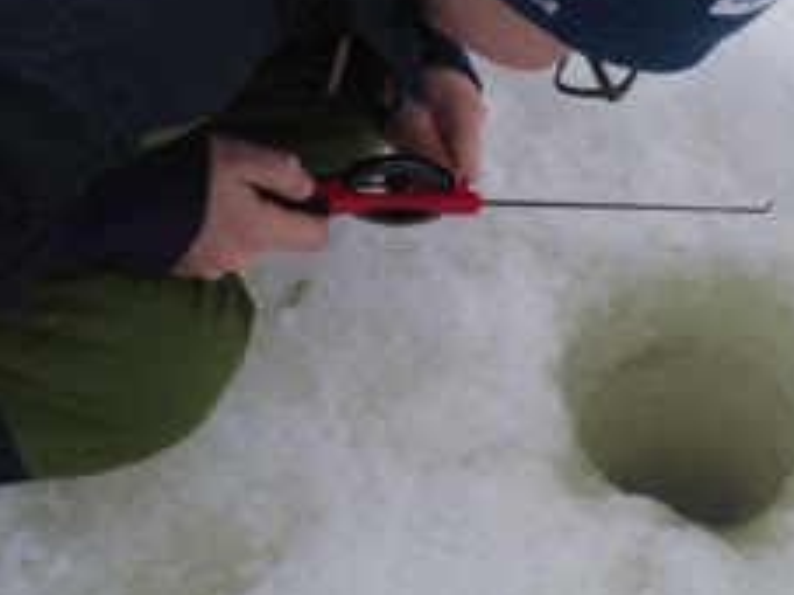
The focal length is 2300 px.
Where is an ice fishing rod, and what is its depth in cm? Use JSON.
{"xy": [449, 194], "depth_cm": 156.7}
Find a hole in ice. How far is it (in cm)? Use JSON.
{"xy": [708, 390], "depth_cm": 185.3}
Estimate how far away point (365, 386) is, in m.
1.644
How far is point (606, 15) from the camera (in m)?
1.338
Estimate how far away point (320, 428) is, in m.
1.623
